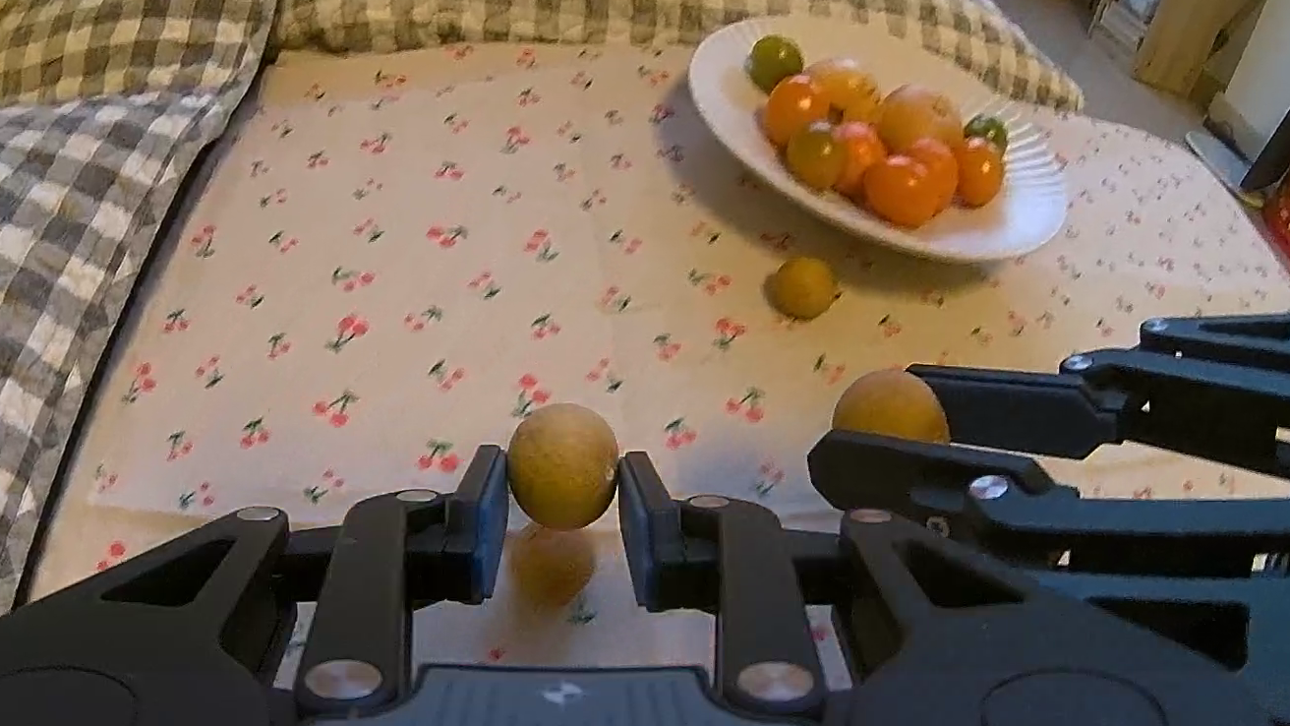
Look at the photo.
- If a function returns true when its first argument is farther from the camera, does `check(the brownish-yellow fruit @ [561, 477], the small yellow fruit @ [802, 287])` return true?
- No.
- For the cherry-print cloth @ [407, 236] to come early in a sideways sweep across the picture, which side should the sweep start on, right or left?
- Left.
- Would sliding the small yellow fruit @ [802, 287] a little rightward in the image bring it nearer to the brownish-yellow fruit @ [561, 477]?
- No.
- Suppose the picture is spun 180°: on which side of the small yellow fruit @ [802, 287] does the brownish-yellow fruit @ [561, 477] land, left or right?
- Right.
